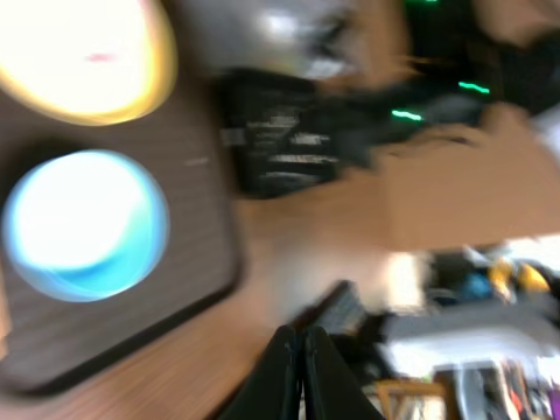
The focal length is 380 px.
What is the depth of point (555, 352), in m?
0.37
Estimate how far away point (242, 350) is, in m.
0.50
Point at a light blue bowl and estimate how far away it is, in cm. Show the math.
Location: (88, 181)
Opposite edges: (57, 159), (114, 295)
Span in the image = sqrt((114 - 57)^2 + (295 - 159)^2) = 147 px
Physical span: about 12.5 cm
Depth = focal length * physical span / span in the image = 380 * 12.5 / 147 = 32.3 cm
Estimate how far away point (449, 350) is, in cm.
43.9
